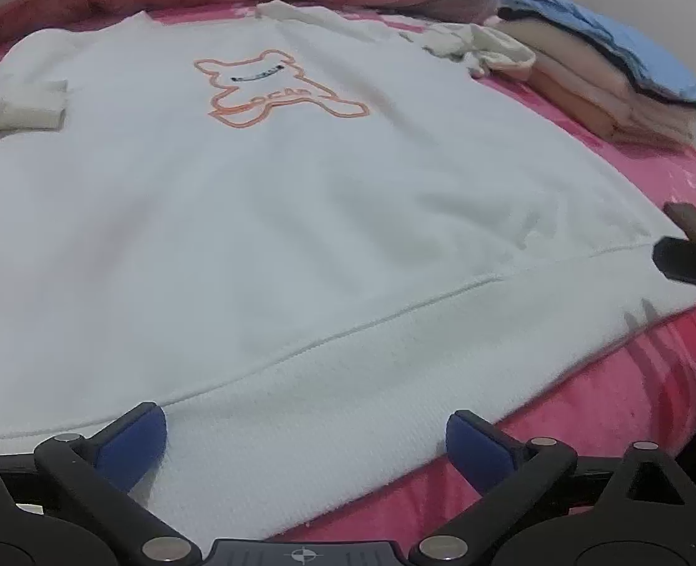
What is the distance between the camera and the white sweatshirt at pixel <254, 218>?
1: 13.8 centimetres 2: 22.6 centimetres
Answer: 2
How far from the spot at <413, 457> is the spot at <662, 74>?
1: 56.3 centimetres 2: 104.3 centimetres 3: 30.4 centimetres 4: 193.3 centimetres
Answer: 1
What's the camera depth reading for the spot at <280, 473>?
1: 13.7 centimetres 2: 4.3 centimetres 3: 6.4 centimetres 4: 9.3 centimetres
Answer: 1
